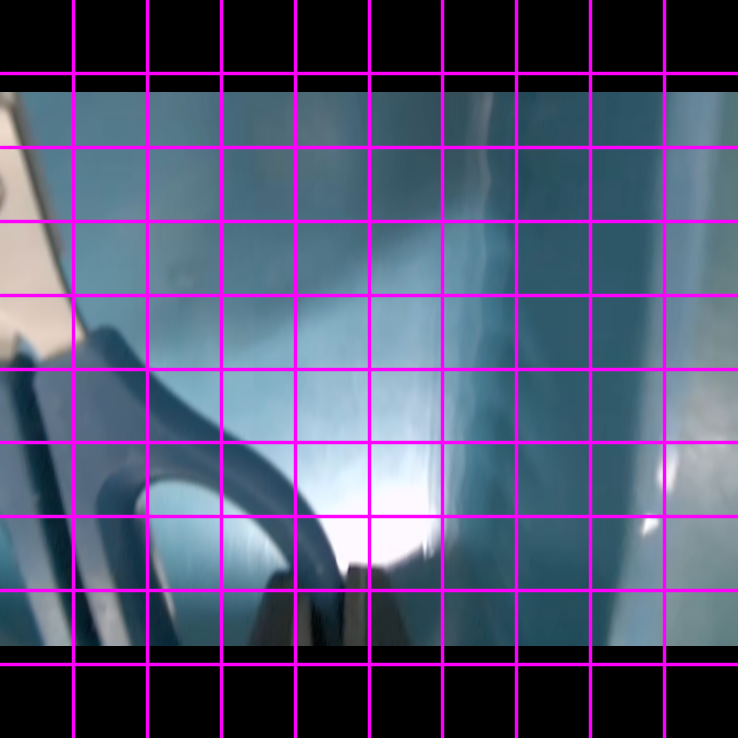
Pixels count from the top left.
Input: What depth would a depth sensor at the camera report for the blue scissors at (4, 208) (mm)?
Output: It's roughly 71 mm from the lens.
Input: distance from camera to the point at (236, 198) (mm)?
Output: It's 136 mm away.
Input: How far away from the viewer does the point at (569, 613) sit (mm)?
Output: The depth is 114 mm.
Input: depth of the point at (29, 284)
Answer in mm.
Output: That's 75 mm.
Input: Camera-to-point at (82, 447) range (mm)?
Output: Roughly 82 mm.
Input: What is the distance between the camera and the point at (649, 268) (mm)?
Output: That's 81 mm.
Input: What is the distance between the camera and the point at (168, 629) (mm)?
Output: Approximately 97 mm.
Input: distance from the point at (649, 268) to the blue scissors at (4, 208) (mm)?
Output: Around 78 mm, point to point.
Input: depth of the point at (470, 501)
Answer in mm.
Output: Estimated at 158 mm.
